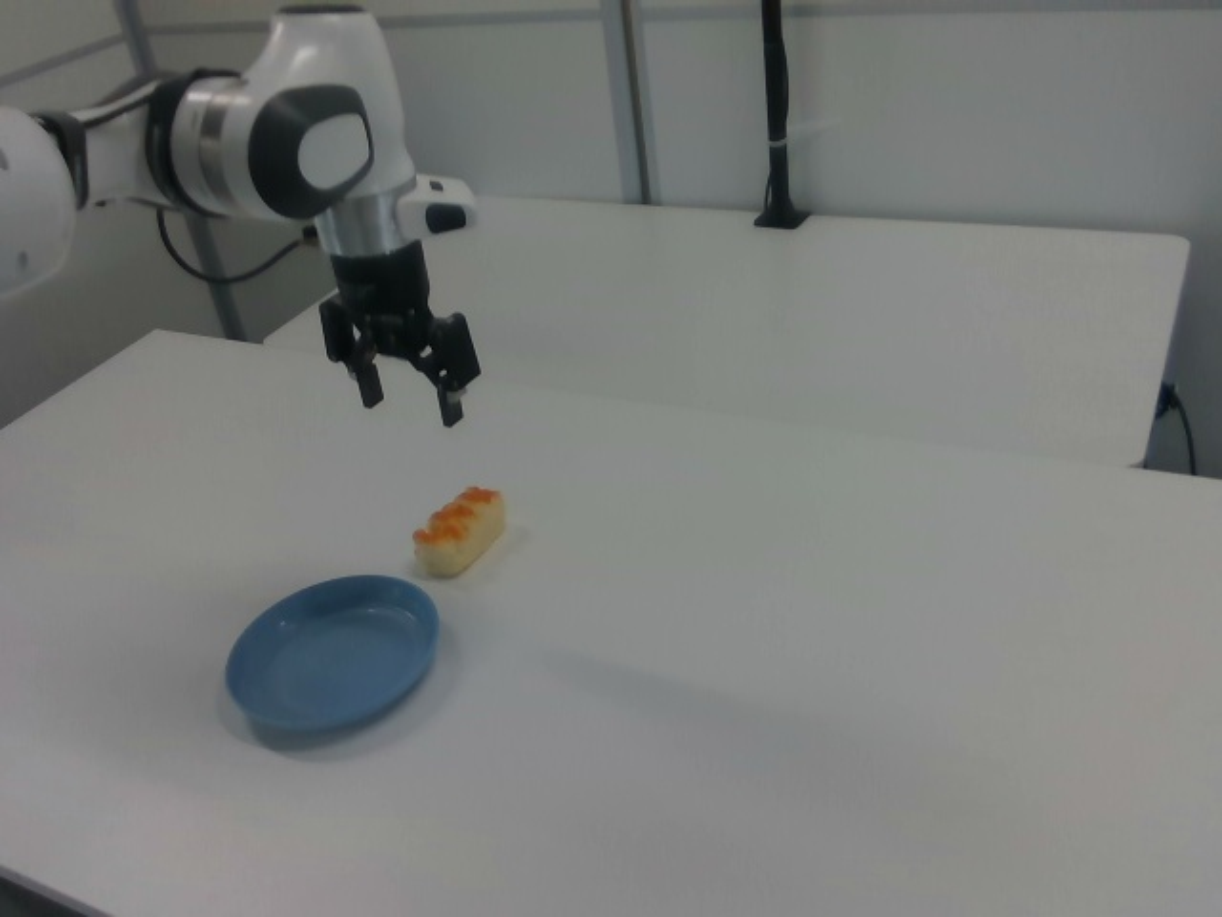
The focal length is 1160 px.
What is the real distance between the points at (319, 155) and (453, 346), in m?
0.21
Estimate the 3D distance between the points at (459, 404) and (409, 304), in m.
0.10
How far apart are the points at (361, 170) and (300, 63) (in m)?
0.08
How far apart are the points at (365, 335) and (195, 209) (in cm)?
18.7
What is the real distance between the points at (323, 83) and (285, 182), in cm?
8.4
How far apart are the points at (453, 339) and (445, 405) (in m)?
0.07
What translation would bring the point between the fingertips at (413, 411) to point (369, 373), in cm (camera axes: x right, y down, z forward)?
-4.0, -3.5, 0.4
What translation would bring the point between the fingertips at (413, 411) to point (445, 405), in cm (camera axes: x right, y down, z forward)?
3.5, -0.3, -4.2
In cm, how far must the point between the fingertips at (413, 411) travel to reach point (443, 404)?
5.5
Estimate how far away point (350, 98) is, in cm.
83.6
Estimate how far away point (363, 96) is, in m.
0.85
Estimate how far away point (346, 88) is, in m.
0.84
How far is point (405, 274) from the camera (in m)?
0.94
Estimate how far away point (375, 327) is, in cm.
99.0
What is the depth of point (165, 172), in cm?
82.5
